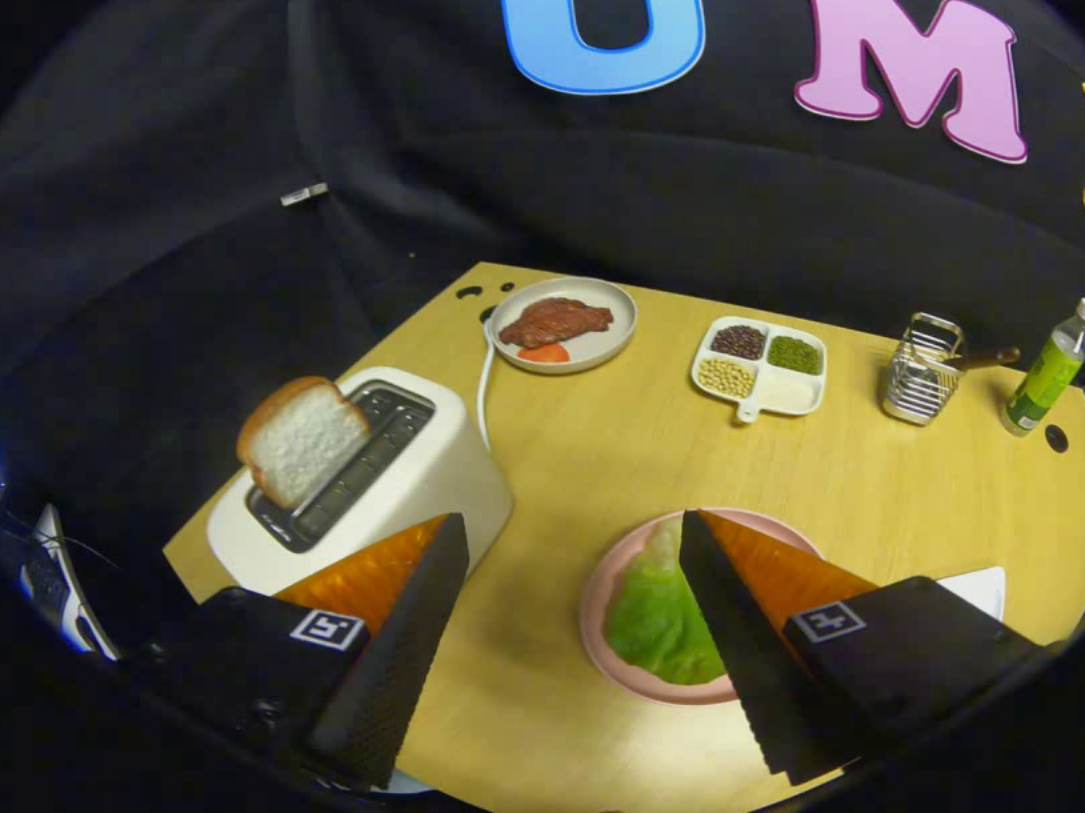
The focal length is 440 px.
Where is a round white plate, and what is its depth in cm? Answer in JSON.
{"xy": [593, 348], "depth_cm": 56.8}
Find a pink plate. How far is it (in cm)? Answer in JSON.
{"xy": [635, 677], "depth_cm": 22.3}
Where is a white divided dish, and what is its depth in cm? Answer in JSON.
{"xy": [788, 391], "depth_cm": 45.7}
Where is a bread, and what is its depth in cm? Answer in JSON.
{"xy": [308, 428], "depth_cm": 23.4}
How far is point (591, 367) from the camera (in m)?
0.530
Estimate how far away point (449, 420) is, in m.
0.273
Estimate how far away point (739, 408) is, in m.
0.433
